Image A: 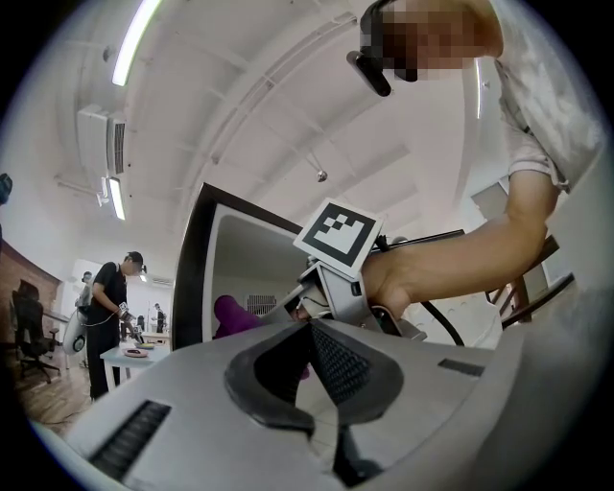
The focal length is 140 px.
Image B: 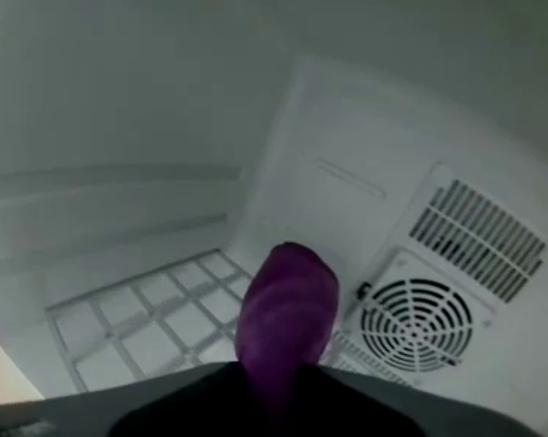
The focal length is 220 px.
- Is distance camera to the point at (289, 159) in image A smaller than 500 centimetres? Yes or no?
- Yes.
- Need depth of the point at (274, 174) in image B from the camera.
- I'd estimate 18.0 centimetres.
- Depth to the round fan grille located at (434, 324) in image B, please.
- It's 12.1 centimetres away.
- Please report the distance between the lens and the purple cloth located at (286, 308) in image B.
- Close to 10.4 centimetres.
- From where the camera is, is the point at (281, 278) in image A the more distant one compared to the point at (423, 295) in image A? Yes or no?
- Yes.
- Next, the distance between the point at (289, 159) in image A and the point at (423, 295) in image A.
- Around 301.8 centimetres, point to point.
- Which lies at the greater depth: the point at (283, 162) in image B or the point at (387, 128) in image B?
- The point at (283, 162) in image B is further.
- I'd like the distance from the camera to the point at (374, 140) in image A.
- The camera is 230.9 centimetres from the point at (374, 140) in image A.
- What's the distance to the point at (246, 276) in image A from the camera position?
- Estimated at 33.0 centimetres.
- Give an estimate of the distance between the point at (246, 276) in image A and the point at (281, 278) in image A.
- Around 10.1 centimetres, point to point.
